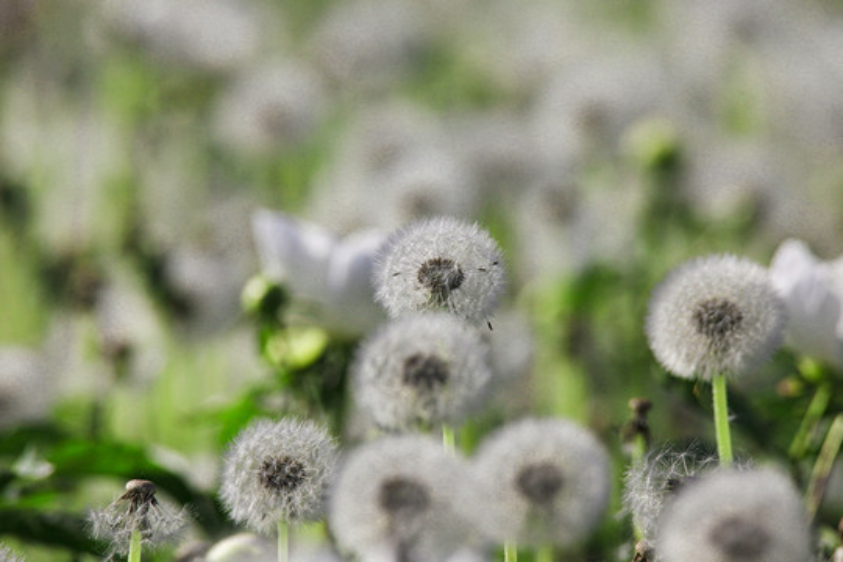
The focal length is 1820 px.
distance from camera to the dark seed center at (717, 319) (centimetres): 59
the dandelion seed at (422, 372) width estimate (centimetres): 4
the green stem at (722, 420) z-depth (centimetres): 57
